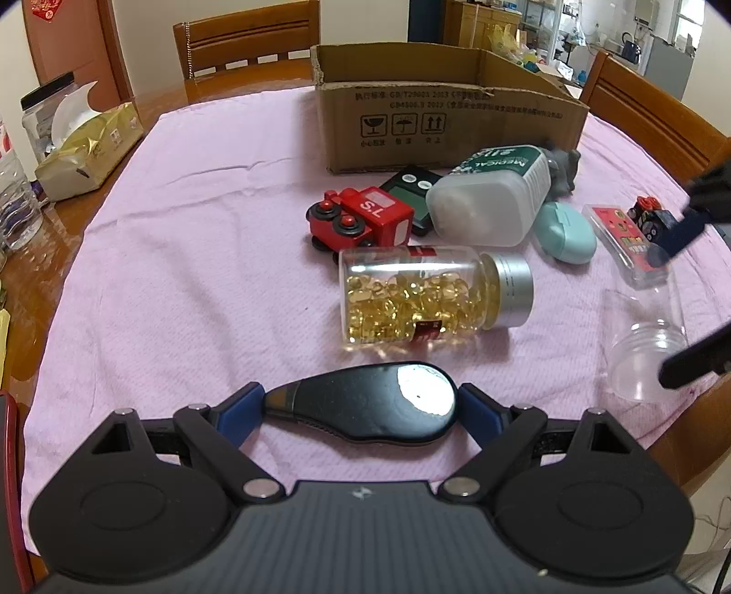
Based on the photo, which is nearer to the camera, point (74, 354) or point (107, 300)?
point (74, 354)

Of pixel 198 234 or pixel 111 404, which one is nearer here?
pixel 111 404

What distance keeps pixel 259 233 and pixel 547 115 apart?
263 millimetres

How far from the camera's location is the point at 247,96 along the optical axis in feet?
1.30

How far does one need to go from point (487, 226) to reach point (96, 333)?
256 mm

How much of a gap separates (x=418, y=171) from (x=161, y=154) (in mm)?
283

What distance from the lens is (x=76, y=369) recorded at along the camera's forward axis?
0.15m

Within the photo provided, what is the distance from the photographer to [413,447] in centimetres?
13.9

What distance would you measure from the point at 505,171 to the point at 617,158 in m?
0.31

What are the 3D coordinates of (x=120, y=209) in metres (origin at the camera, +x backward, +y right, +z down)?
(-0.249, -0.223, -0.091)

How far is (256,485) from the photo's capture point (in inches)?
2.38

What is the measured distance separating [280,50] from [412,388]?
36.67 inches

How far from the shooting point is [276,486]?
0.06 meters

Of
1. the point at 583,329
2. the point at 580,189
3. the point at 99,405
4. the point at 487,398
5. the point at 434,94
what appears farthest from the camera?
the point at 580,189

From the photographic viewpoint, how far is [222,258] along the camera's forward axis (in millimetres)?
208

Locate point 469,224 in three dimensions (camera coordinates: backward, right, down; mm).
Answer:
(-197, 66, -51)

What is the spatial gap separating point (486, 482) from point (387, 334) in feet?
0.32

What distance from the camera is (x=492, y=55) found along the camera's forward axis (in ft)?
1.17

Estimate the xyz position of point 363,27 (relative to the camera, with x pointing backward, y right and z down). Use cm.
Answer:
(-154.9, 1.3, -170.1)

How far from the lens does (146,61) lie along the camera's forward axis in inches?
54.20

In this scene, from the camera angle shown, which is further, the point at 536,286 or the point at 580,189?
the point at 580,189

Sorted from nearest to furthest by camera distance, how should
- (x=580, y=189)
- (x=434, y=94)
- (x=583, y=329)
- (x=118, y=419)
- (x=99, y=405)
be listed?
(x=118, y=419)
(x=99, y=405)
(x=583, y=329)
(x=434, y=94)
(x=580, y=189)

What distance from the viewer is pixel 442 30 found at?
114.14 inches
